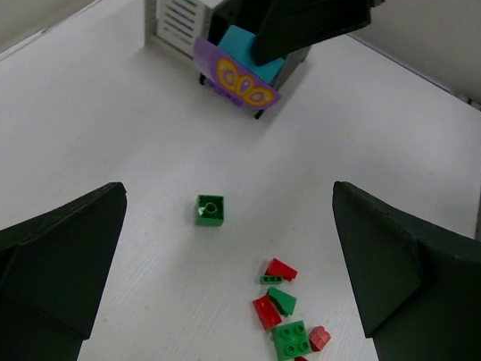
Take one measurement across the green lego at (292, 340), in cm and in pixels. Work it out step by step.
Real size ≈ 3.5 cm
Edge pixels: (275, 345), (307, 337)
Apparent size = √((307 - 275)² + (345 - 337)²) = 33 px
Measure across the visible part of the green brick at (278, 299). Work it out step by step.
Real size ≈ 3.4 cm
Edge pixels: (267, 293), (294, 309)
Apparent size = √((294 - 267)² + (309 - 293)²) = 31 px
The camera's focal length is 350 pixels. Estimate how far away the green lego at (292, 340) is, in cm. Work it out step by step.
Distance = focal length · real size / apparent size = 350 · 3.5 / 33 = 37.1 cm
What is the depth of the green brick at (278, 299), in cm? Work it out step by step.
Distance = focal length · real size / apparent size = 350 · 3.4 / 31 = 38.4 cm
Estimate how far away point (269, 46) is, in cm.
21.5
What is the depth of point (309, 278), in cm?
41.4
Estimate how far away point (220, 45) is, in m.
0.233
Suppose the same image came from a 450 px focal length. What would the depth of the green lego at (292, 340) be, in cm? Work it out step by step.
Distance = focal length · real size / apparent size = 450 · 3.5 / 33 = 47.7 cm
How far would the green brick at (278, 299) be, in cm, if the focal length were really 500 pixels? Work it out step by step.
Distance = focal length · real size / apparent size = 500 · 3.4 / 31 = 54.8 cm
